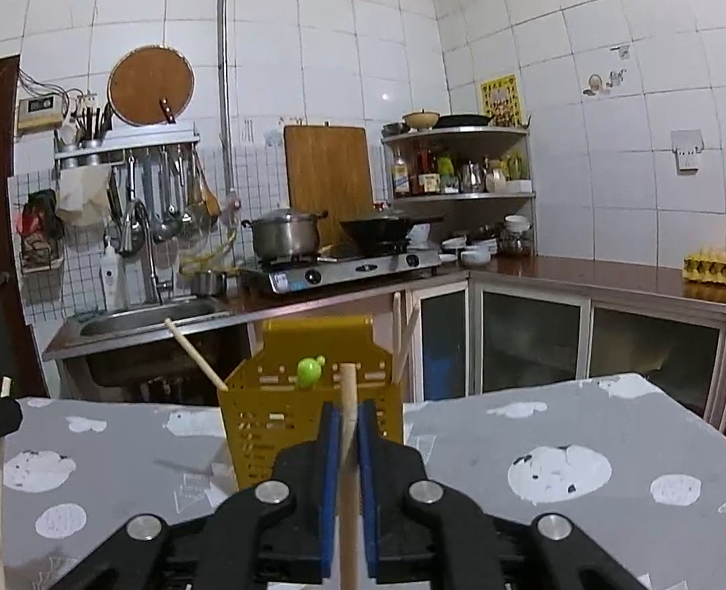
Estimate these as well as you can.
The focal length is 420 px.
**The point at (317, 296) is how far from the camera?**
Around 1313 mm

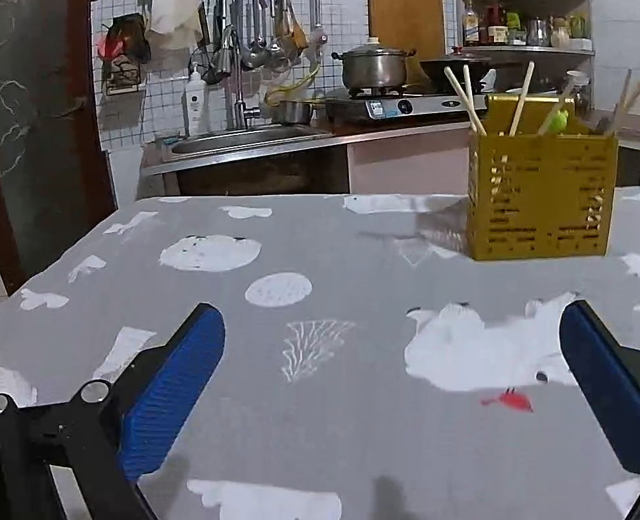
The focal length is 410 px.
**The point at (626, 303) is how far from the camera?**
Around 276 mm

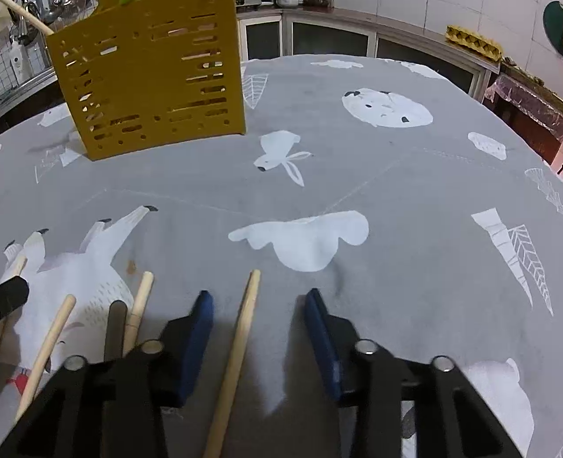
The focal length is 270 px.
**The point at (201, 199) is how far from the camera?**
Around 166 mm

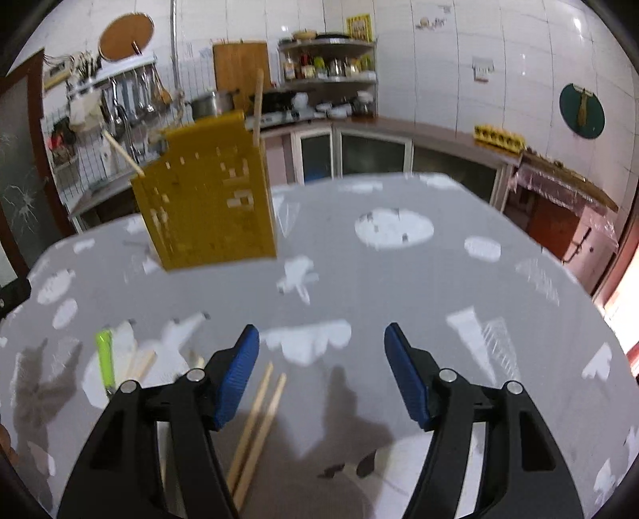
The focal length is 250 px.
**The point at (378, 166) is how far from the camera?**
Around 1325 mm

